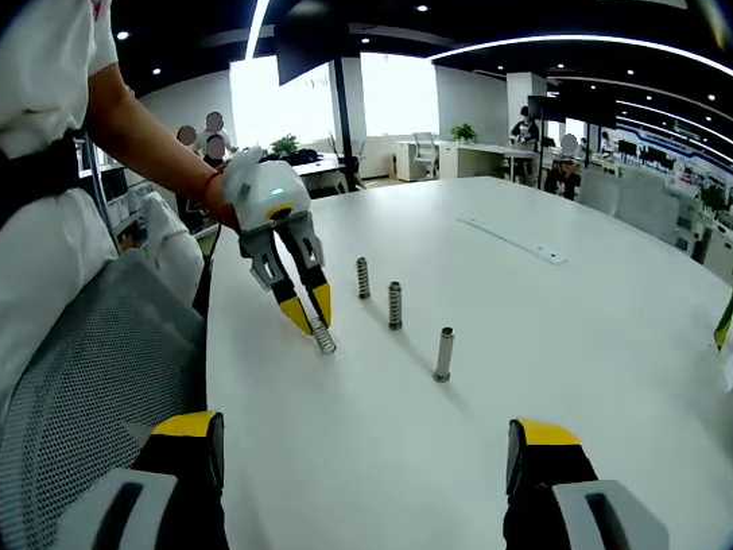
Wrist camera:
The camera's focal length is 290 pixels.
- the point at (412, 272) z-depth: 45.2 cm
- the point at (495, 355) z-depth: 28.0 cm
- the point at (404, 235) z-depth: 59.4 cm
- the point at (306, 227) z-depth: 31.7 cm
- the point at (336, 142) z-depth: 440.8 cm
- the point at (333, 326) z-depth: 34.4 cm
